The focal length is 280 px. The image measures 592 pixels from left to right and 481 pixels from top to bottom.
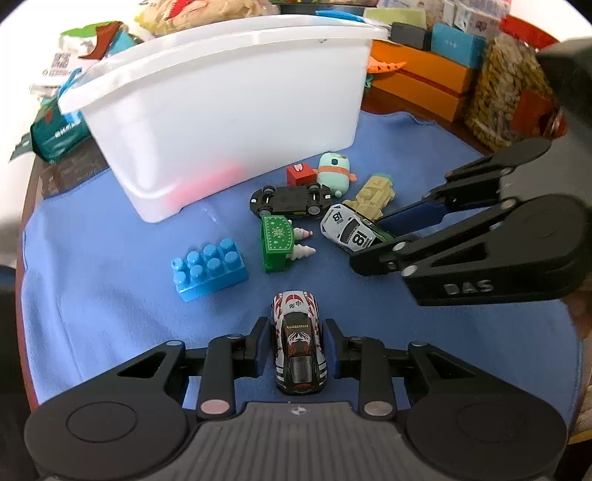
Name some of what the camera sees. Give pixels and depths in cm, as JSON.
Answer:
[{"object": "white plastic bin", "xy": [229, 93], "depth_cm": 16.3}]

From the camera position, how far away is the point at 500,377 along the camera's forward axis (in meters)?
0.14

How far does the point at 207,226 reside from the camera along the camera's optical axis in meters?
0.21

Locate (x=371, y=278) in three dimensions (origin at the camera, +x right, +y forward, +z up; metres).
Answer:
(0.051, 0.183, -0.011)

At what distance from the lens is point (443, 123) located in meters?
0.34

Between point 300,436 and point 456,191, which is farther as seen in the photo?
point 456,191

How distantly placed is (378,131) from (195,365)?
0.32 meters

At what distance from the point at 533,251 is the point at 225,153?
211 millimetres

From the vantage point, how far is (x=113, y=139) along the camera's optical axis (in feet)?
0.46

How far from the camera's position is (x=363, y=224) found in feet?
0.59

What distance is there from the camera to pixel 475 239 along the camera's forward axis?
0.09 meters

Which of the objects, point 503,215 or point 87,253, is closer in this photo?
point 503,215

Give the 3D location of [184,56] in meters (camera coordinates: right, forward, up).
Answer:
(-0.065, 0.118, 0.121)

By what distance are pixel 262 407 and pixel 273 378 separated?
0.282ft

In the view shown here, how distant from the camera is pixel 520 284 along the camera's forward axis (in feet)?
0.23

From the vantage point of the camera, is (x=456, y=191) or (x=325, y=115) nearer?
(x=456, y=191)

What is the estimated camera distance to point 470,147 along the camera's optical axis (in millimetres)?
300

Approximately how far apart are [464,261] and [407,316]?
3.11 inches
